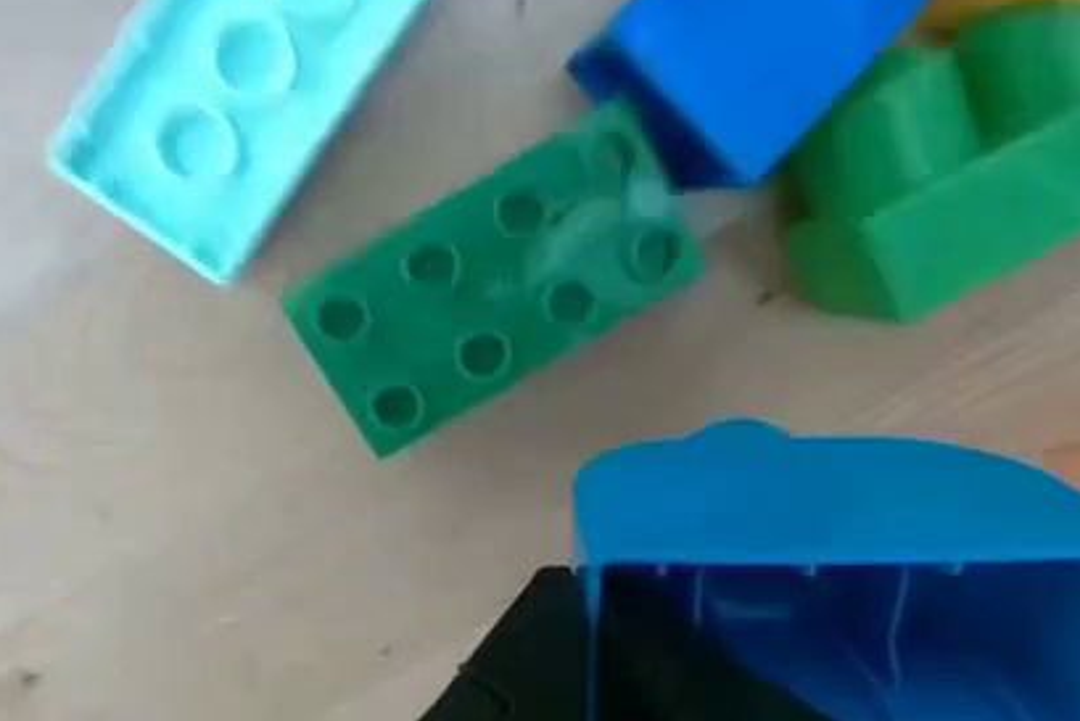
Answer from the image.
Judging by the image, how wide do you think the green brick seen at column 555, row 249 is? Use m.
Approximately 0.030m.
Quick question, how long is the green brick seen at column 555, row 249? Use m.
Around 0.062m, longest side.
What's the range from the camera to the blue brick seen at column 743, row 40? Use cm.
Estimated at 12.1cm.
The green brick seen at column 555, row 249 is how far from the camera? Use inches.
The green brick seen at column 555, row 249 sits about 5.4in away.
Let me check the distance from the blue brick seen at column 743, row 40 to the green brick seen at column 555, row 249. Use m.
That's roughly 0.040m.
